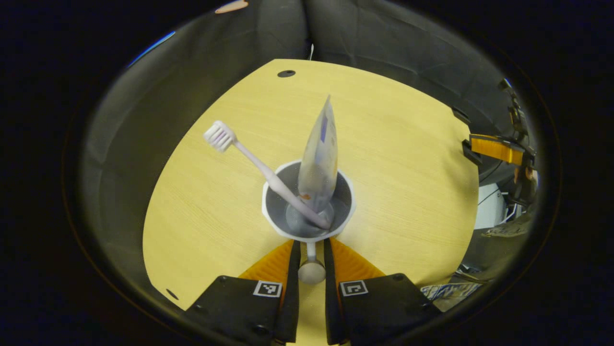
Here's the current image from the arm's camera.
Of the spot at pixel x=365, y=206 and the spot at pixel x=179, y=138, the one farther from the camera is the spot at pixel x=179, y=138.
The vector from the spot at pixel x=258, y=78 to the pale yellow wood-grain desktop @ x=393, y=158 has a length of 19.0 inches.
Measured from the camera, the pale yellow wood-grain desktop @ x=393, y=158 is 10.4 inches away.
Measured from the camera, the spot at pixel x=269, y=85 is 14.6 inches away.
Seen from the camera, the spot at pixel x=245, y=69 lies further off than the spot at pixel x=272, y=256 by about 11.0 inches.
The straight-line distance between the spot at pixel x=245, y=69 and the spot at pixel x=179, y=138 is 13.5 inches.
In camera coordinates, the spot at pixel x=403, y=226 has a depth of 8.2 inches.
